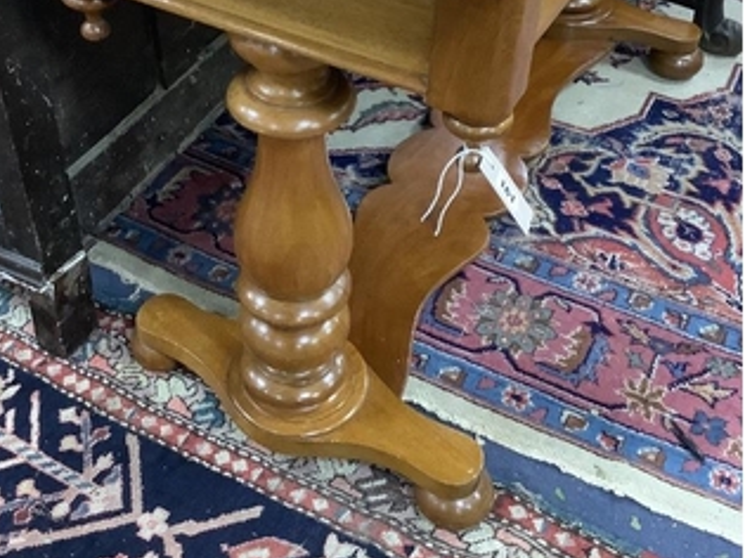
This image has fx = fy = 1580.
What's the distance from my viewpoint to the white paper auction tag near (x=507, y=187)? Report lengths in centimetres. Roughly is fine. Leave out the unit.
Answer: 154
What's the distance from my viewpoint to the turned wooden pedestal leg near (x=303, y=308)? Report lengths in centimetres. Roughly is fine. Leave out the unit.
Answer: 166
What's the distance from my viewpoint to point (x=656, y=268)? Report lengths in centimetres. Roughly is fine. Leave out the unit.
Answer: 204
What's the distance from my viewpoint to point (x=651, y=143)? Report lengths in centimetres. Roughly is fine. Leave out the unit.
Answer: 227
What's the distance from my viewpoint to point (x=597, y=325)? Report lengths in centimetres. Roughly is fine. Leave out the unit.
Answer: 196
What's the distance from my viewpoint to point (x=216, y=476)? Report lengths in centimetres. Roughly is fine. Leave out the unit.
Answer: 177
